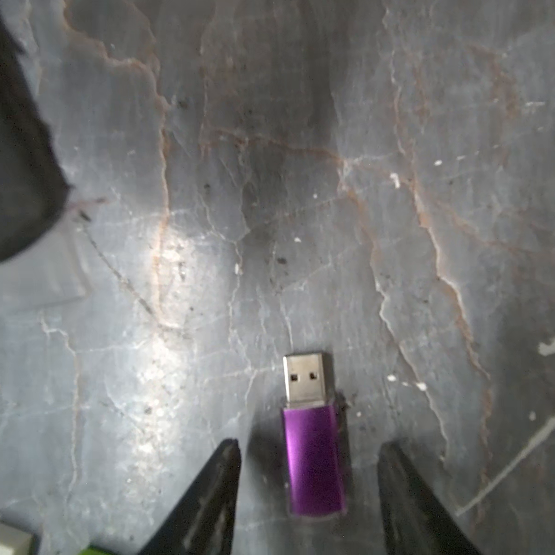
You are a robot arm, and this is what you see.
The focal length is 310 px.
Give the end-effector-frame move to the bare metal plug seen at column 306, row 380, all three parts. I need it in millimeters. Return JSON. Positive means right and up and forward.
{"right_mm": -3, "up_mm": 18, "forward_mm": 11}
